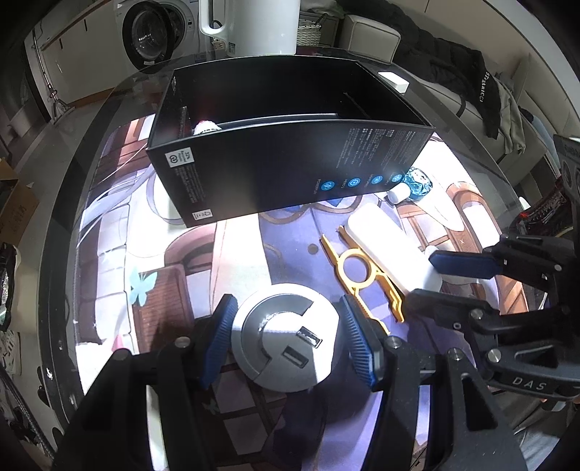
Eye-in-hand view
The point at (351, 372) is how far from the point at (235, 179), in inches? 5.2 inches.
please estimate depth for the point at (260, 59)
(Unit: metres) 0.142 metres.
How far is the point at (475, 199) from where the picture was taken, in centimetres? 19.6 centimetres.
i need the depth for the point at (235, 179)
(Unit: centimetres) 11.7 centimetres.
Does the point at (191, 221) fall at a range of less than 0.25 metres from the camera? Yes.
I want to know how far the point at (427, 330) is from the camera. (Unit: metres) 0.128 metres.
